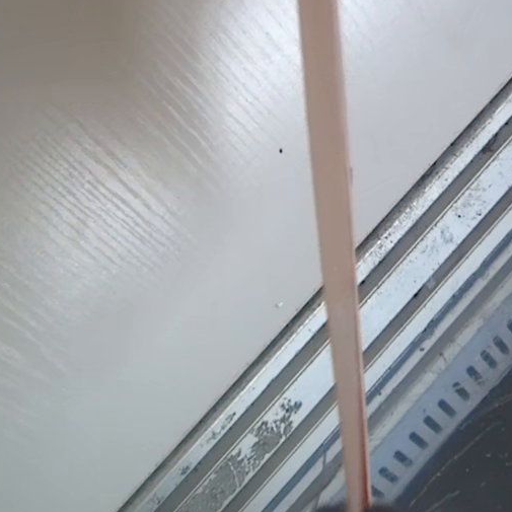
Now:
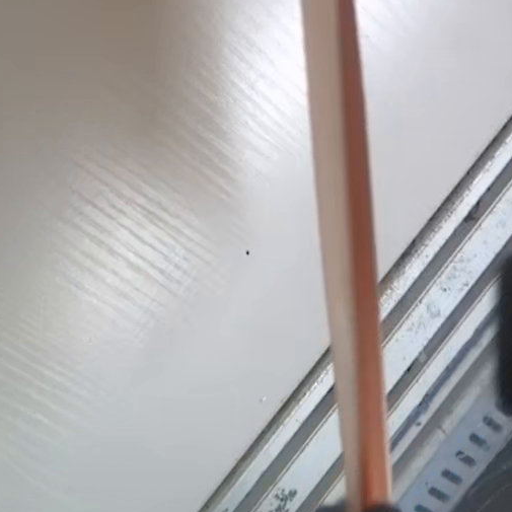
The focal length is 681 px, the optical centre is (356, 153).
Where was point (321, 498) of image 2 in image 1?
[324, 416]
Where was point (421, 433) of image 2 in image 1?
[423, 358]
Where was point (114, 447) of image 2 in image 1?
[133, 335]
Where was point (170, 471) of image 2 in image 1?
[185, 368]
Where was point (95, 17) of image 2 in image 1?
out of view
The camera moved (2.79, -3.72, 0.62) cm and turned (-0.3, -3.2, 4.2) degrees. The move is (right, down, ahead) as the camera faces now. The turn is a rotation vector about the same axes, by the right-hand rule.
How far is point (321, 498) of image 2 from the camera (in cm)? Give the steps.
In image 1: (324, 416)
Lens distortion: small, but non-square pixels can throw off triangulation
Depth by eye ≈ 32.5 cm
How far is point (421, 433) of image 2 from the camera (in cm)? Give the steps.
In image 1: (423, 358)
Lens distortion: small, but non-square pixels can throw off triangulation
Depth by eye ≈ 33.9 cm
